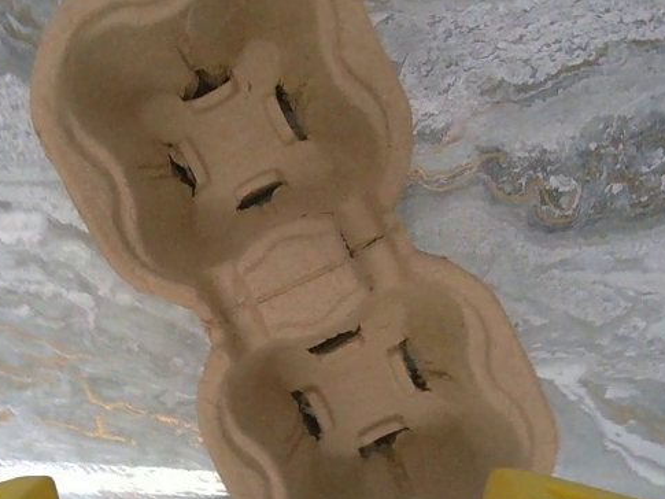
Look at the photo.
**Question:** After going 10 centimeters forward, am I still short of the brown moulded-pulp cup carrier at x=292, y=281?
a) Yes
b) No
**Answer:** b

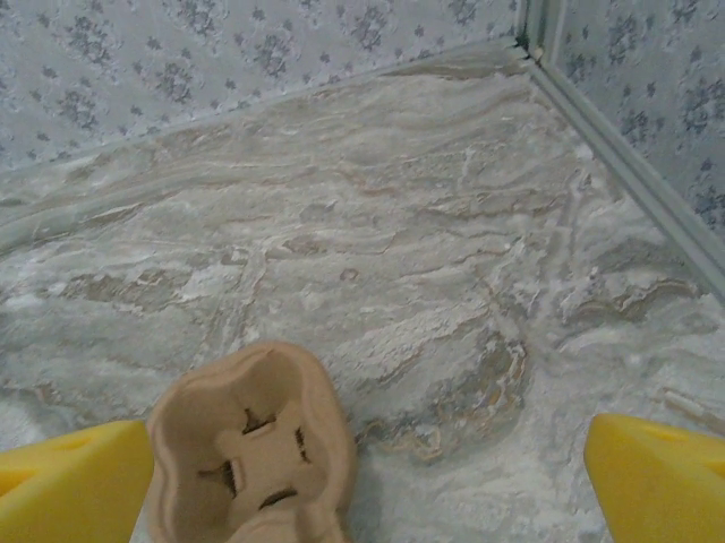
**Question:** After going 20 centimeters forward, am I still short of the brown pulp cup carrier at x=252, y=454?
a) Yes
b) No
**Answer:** b

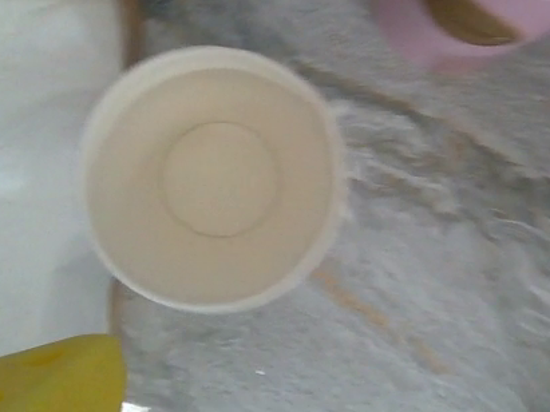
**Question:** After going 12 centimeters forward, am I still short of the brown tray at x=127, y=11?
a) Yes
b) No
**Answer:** a

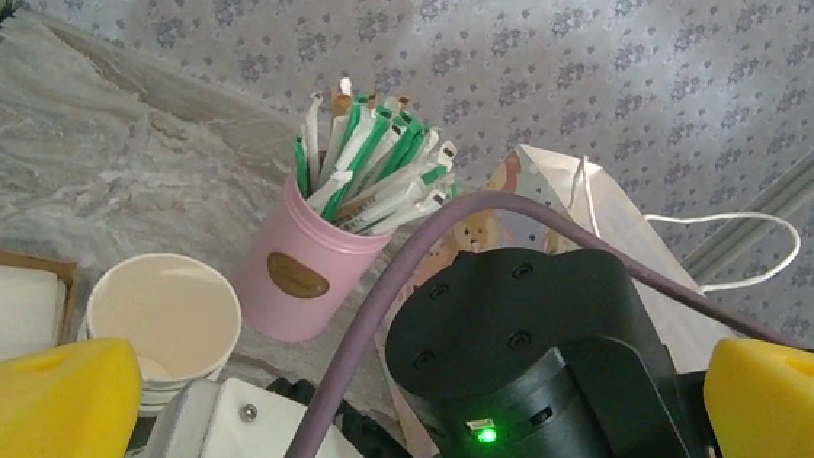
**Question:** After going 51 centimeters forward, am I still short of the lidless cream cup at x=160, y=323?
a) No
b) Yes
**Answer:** a

